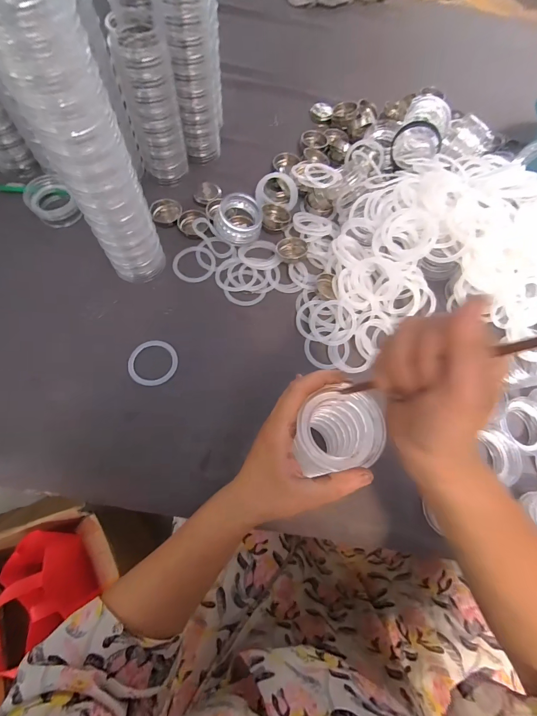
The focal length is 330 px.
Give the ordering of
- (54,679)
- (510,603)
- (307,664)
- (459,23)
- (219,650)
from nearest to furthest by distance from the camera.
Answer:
(510,603) → (54,679) → (307,664) → (219,650) → (459,23)

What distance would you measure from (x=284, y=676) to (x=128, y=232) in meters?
0.474

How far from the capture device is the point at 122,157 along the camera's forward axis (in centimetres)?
31.9

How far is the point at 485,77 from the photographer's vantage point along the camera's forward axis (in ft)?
2.578

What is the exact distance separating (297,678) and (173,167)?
0.648m

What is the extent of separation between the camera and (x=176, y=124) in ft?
1.507

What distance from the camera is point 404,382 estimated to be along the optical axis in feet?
0.610

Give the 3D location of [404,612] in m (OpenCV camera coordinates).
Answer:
(0.186, 0.347, 0.448)

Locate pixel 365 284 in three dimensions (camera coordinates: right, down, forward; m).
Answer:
(0.133, -0.100, 0.450)

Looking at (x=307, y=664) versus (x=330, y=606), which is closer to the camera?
(x=307, y=664)

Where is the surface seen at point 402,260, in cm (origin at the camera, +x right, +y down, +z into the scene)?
(17.1, -12.4, 41.9)

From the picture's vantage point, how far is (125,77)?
16.03 inches

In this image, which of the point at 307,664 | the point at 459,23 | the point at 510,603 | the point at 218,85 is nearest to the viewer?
the point at 510,603

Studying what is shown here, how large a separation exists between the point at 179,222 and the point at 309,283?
211 mm

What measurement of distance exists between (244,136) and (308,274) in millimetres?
331

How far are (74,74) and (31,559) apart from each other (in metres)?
0.772

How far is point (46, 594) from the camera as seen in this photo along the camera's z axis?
63.6 centimetres

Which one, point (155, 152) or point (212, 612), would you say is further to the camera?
point (155, 152)

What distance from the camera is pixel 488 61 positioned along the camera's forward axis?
768mm

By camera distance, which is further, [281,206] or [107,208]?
[281,206]

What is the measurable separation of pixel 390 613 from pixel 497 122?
3.588 feet

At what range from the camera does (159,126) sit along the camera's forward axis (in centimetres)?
45.3

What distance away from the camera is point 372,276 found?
1.532 ft
